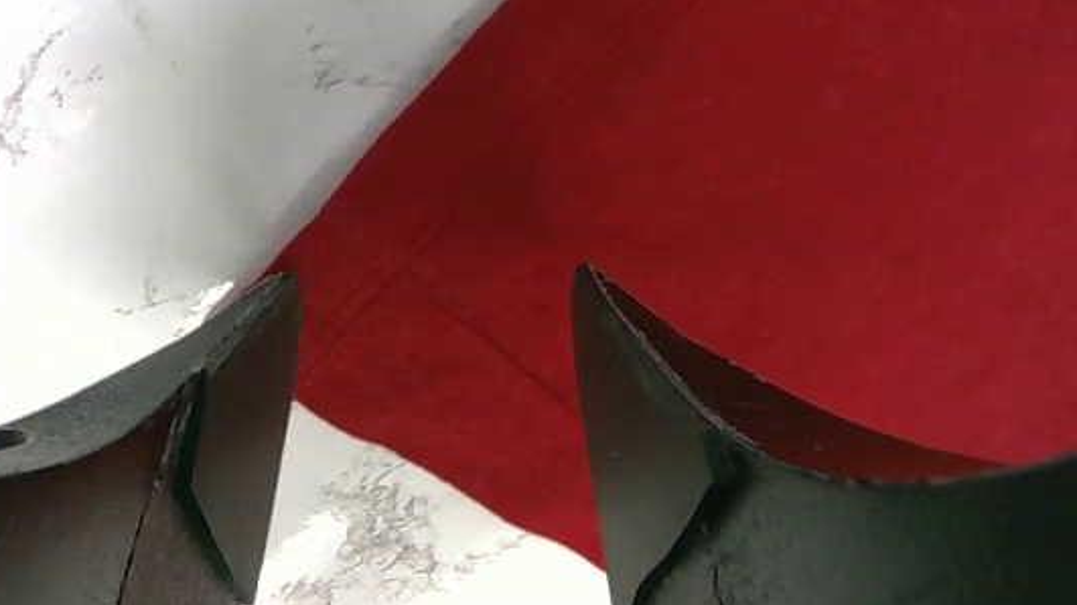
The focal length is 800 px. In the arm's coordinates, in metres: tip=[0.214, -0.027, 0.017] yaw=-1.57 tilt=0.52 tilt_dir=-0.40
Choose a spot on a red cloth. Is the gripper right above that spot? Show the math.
Red cloth: pixel (781, 98)
Spot straight below the gripper: (420, 268)
Offset right in the image ≈ 0.074 m
Offset up in the image ≈ 0.031 m
Image right, in the arm's axes = (cos(yaw), sin(yaw)) = (cos(-1.57), sin(-1.57)) = (0.001, -1.000)
Image up, in the arm's axes = (-sin(yaw), cos(yaw)) = (1.000, 0.001)
Move = offset right × image right + offset up × image up = 0.074 × (0.001, -1.000) + 0.031 × (1.000, 0.001) = (0.031, -0.074) m
New position = tip + move = (0.214, -0.027) + (0.031, -0.074) = (0.245, -0.101) m
Length of the move = √(0.031² + (-0.074)²) = 0.080 m
Lined up (within 0.02 m)? 0.080 ≥ 0.02, so no
